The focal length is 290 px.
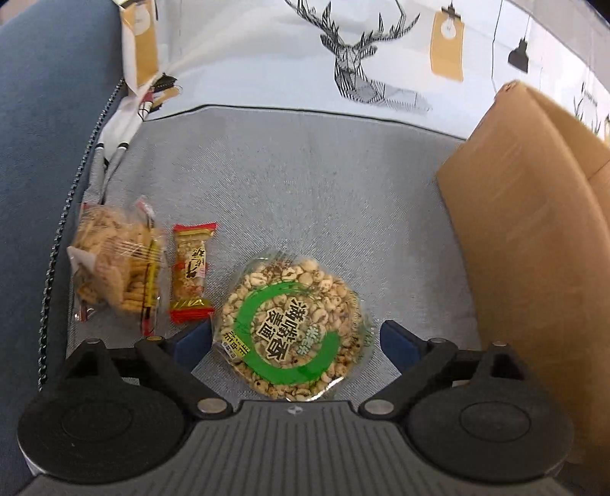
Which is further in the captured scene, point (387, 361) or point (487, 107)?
point (487, 107)

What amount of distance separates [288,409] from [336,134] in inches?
9.39

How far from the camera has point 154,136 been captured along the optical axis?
0.733 feet

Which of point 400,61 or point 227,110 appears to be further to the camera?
point 400,61

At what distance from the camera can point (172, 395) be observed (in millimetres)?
64

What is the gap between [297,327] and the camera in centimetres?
15.1

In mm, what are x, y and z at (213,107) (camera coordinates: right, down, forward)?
(-81, -144, 242)

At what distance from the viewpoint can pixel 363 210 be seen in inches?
8.33

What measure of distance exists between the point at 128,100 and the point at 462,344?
0.382 meters

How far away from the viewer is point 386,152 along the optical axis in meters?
0.244

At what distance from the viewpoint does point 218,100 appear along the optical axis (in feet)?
0.817

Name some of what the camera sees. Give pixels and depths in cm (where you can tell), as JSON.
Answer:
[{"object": "blue backrest", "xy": [46, 115]}, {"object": "round puffed-grain snack", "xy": [294, 324], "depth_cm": 15.2}, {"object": "cardboard box", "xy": [526, 229], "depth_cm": 14.2}, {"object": "grey cushion", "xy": [305, 191], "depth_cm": 21.1}, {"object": "small red-and-yellow bar", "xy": [191, 271], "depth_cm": 16.8}, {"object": "deer-print cloth", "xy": [362, 69], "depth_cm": 30.0}]

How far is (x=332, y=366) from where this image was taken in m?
0.148

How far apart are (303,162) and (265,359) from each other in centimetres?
15.5

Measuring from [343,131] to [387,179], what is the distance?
6.3 cm

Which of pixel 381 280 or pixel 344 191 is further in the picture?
pixel 344 191

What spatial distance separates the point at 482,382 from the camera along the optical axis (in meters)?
0.061

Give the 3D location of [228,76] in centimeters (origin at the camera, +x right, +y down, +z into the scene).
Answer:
(-7.7, -20.3, 26.8)
